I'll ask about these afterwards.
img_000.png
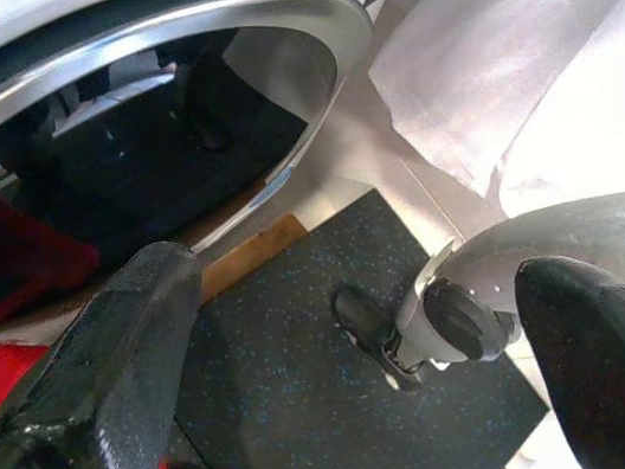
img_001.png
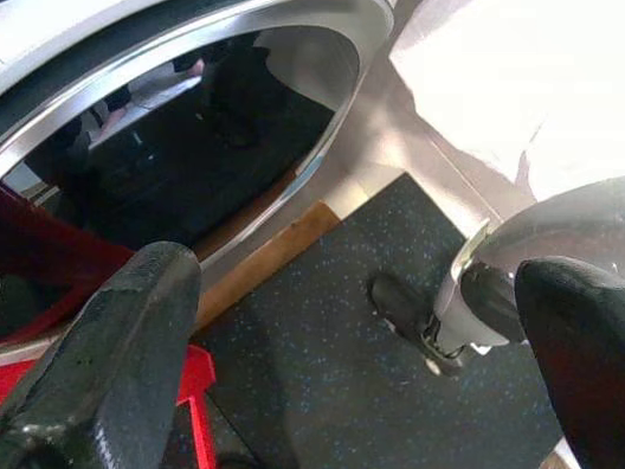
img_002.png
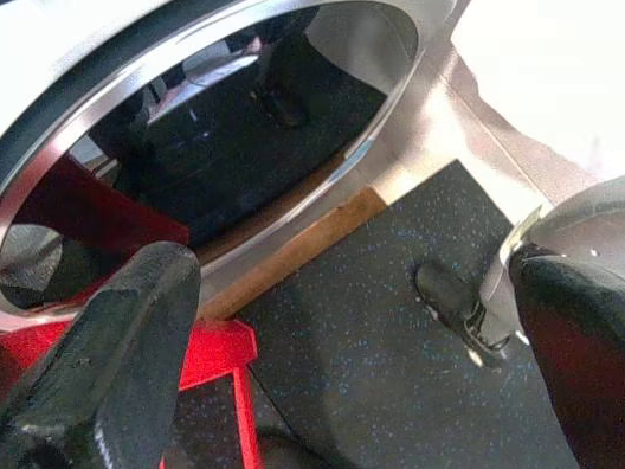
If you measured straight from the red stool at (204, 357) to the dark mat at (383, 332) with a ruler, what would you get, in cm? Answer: around 32.0cm
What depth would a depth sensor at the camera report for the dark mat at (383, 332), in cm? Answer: around 72.4cm
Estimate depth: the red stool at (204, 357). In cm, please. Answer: around 48.8cm
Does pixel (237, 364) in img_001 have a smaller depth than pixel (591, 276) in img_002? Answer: nope
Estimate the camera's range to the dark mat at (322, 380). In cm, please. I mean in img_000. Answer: around 71.7cm
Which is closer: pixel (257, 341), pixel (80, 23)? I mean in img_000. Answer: pixel (80, 23)
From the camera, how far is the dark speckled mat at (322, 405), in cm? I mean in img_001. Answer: around 69.6cm
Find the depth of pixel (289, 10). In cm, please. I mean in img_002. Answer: around 24.7cm
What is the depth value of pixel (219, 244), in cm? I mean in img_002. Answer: around 70.0cm
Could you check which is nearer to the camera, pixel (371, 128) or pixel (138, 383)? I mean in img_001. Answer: pixel (138, 383)
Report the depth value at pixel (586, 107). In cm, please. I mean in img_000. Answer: around 38.9cm
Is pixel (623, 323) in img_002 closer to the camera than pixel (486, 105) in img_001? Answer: yep
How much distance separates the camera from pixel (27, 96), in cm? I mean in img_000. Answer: around 20.6cm
